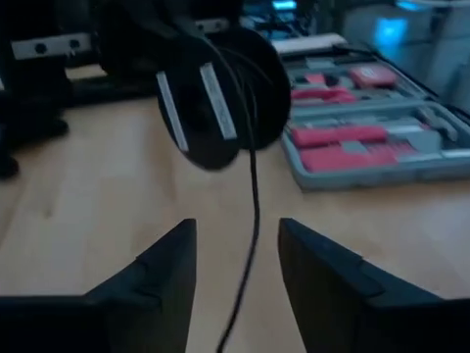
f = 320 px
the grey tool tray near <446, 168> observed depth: 31 cm.
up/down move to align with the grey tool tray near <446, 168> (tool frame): 5 cm down.
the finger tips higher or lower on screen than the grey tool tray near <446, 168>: Lower.
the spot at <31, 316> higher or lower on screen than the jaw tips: Lower.
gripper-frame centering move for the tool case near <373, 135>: 18 cm to the right, 3 cm down.
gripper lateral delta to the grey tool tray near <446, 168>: 23 cm to the right.
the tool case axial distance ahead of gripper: 26 cm.
